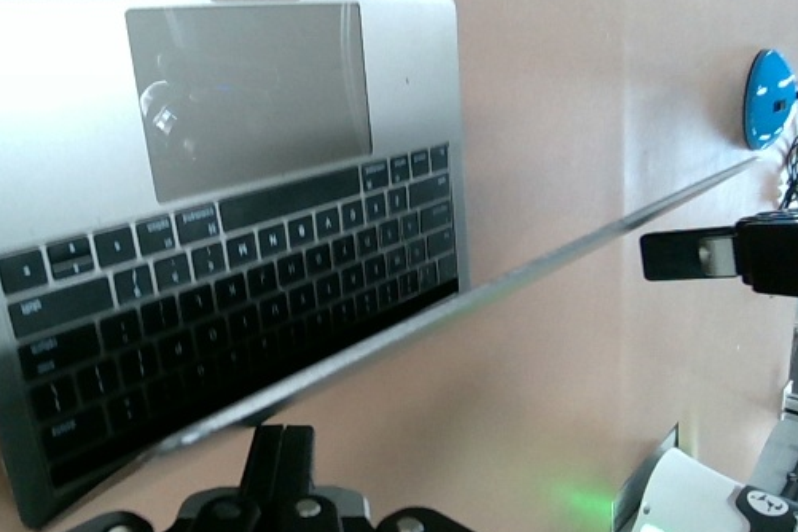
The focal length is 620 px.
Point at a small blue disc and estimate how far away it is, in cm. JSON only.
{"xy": [768, 97], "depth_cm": 82.0}
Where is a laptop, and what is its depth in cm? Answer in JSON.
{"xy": [207, 94], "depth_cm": 28.5}
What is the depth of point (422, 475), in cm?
44.1
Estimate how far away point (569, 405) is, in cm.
58.2
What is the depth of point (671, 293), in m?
0.72
